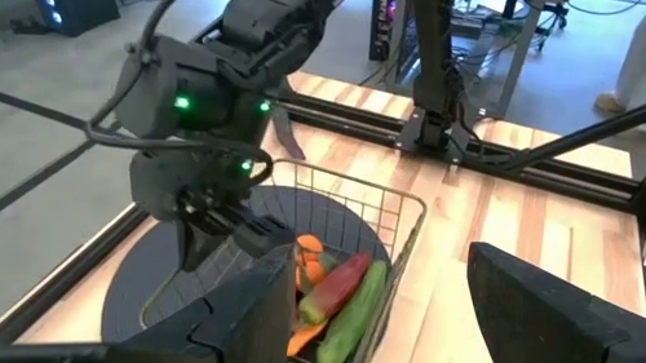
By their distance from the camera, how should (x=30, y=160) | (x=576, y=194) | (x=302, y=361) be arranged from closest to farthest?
(x=302, y=361)
(x=576, y=194)
(x=30, y=160)

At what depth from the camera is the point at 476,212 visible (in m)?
0.680

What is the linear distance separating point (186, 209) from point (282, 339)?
30.1 cm

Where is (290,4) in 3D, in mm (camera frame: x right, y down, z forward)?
(-27, -150, 358)

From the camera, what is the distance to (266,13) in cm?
35.6

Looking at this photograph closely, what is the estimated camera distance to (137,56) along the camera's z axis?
0.313 m

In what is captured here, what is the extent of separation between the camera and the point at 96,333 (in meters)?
0.526

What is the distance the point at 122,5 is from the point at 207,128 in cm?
395.7

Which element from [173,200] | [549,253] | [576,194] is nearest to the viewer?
[173,200]

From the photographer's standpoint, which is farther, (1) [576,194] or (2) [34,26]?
(2) [34,26]

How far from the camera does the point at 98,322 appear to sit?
53.8 cm

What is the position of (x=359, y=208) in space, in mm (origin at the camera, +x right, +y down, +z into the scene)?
(61, 45, 689)

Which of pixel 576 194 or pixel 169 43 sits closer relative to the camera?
pixel 169 43

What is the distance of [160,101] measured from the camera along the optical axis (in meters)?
0.308

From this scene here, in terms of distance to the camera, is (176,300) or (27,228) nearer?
(176,300)

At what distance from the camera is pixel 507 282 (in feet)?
0.269

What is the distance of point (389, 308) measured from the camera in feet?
1.779

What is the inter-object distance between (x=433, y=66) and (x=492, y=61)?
8.505 ft

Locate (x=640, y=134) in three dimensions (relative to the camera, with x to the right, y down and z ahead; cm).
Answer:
(173.6, -25.5, 219.3)

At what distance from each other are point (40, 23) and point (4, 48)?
34.0 centimetres

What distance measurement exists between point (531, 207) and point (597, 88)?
2.537 m

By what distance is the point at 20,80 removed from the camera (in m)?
2.713

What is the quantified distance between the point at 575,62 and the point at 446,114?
286.1cm
